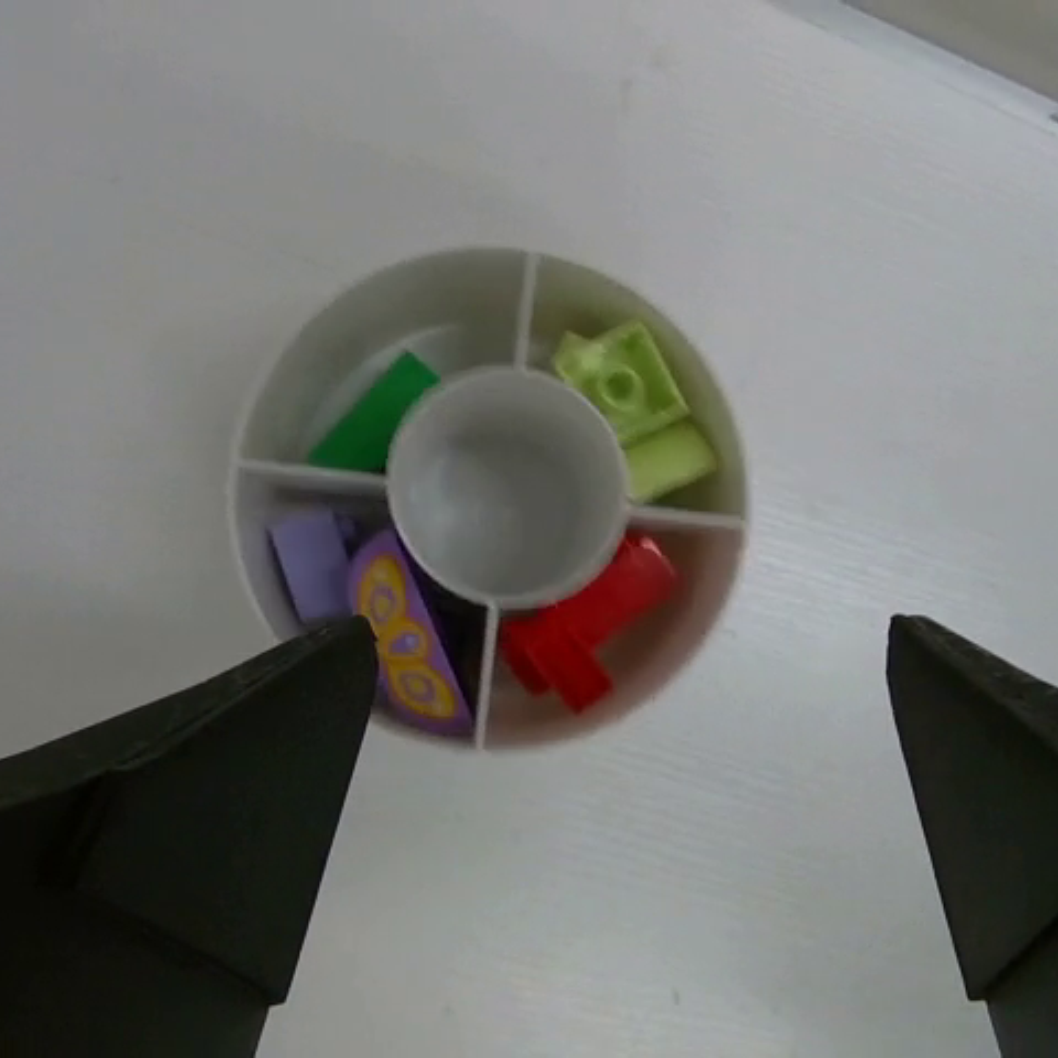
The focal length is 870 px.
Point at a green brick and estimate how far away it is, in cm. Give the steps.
Location: (355, 446)
Endpoints: (340, 468), (427, 368)
Size in the image = sqrt((427 - 340)^2 + (468 - 368)^2) = 133 px
True size ≈ 4.0 cm
Depth = focal length * true size / size in the image = 870 * 4.0 / 133 = 26.2 cm
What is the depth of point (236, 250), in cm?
32.2
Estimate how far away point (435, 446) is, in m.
0.230
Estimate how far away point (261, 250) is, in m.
0.324
